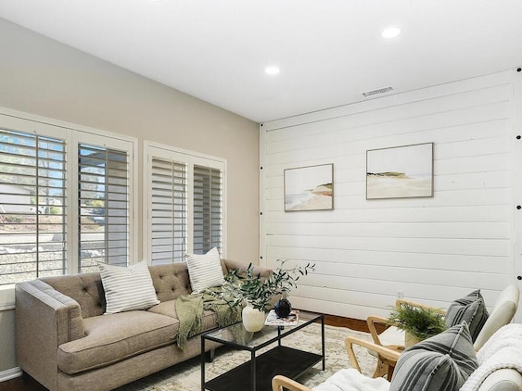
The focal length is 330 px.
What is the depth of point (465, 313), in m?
1.939
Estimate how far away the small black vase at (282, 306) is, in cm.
275.4
